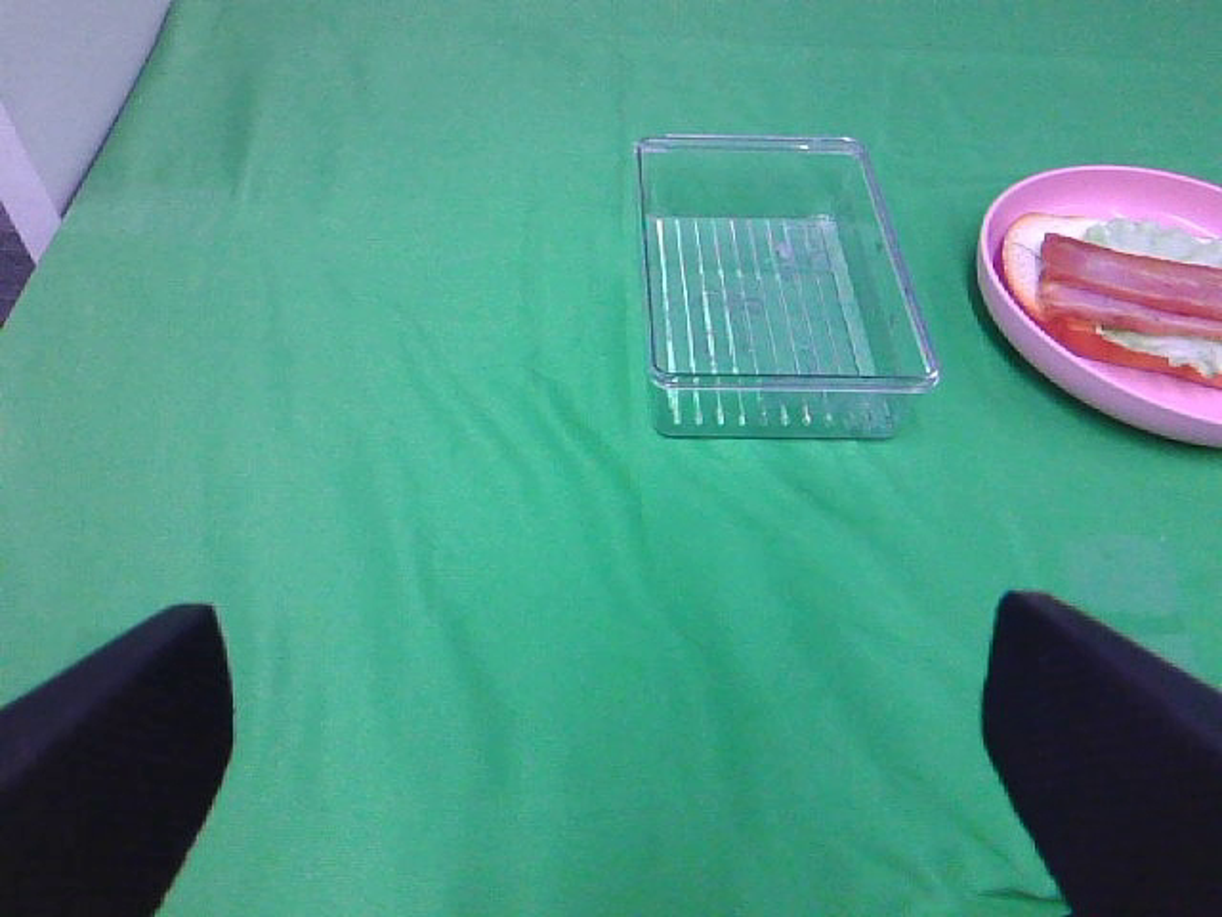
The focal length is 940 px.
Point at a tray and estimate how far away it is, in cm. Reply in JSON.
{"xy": [783, 268], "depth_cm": 55.3}
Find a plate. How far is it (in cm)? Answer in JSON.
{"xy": [1047, 350], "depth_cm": 48.2}
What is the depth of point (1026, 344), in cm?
49.5
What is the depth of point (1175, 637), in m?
0.409
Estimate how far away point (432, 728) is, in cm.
36.9
